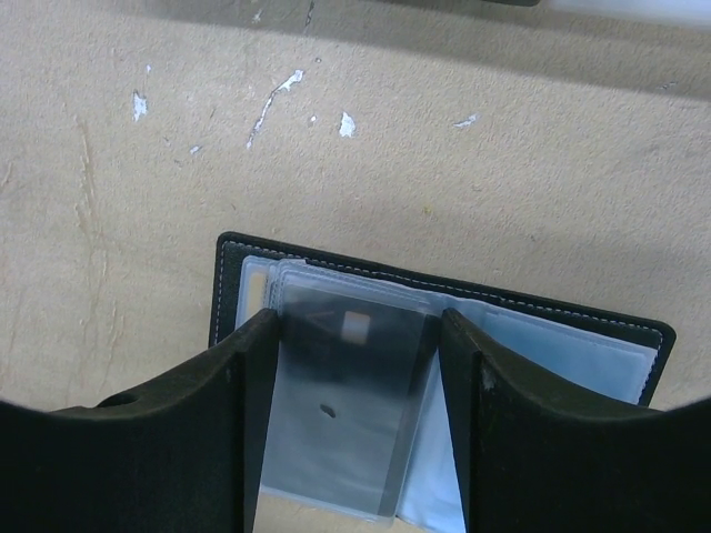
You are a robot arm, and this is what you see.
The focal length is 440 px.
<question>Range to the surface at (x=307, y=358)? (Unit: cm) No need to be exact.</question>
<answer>15 cm</answer>
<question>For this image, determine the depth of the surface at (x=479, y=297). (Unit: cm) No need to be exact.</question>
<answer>15 cm</answer>
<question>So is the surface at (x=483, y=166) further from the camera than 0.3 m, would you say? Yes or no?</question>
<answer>no</answer>
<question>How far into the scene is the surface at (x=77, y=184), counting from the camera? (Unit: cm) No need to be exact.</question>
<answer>16 cm</answer>
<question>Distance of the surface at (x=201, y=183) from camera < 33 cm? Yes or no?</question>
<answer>yes</answer>
